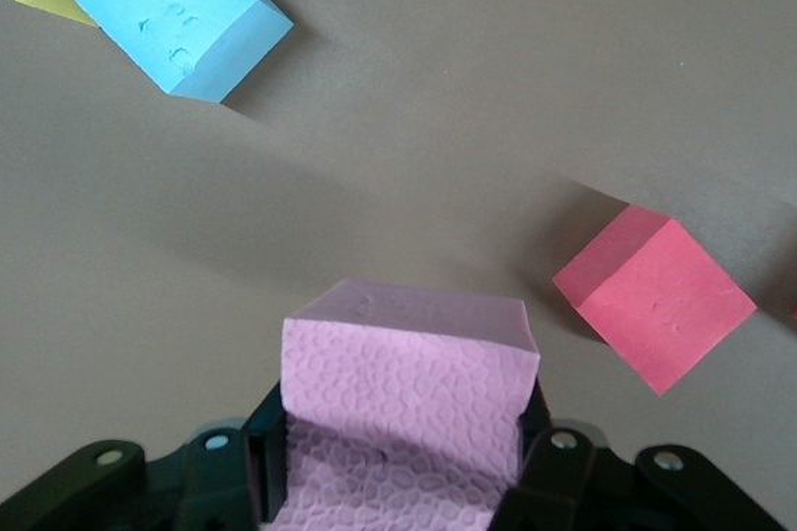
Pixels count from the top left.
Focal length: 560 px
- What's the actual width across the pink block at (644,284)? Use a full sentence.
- From the image, the width of the pink block at (644,284) is estimated at 7.9 cm.
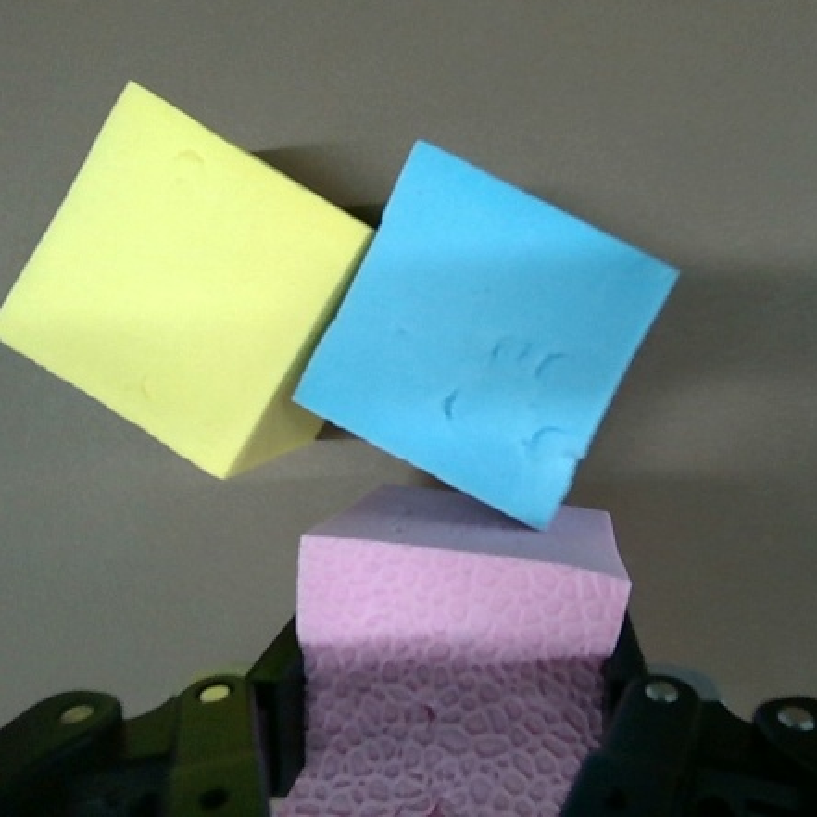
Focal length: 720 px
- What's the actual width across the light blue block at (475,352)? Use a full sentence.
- From the image, the width of the light blue block at (475,352) is estimated at 5.8 cm.
